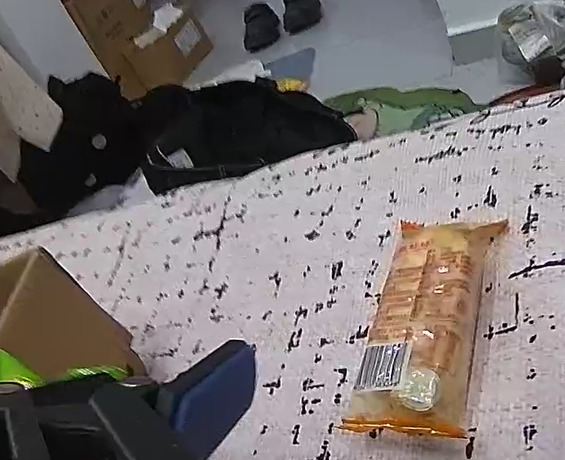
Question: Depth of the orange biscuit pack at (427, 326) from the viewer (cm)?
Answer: The depth is 21.5 centimeters.

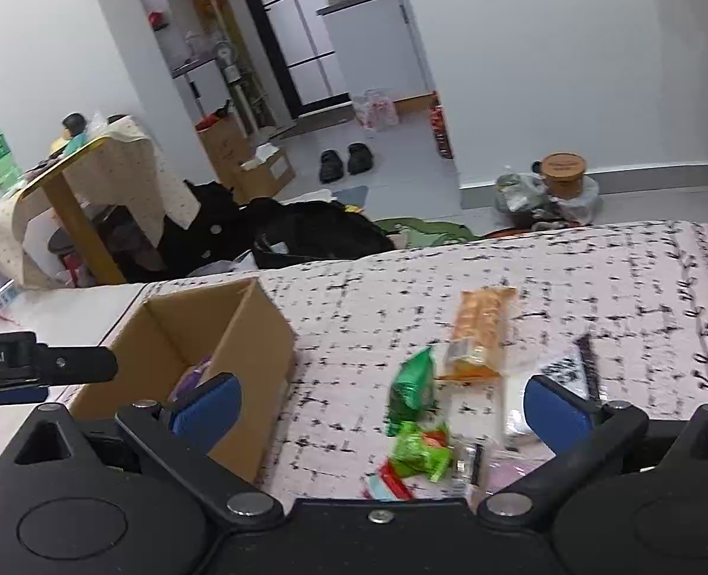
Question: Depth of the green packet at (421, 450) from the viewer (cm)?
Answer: The depth is 25.9 centimeters.

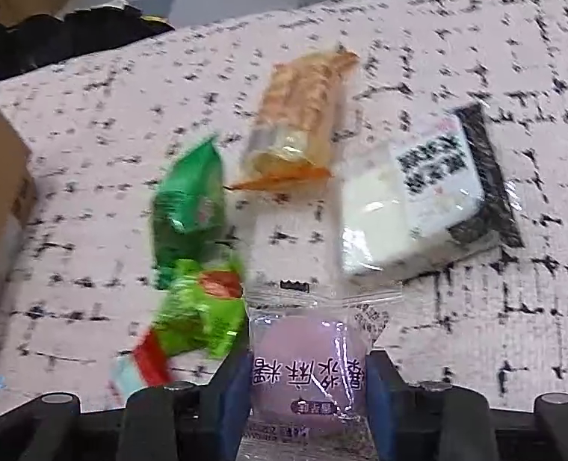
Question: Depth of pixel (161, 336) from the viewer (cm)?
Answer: The depth is 21.5 centimeters.

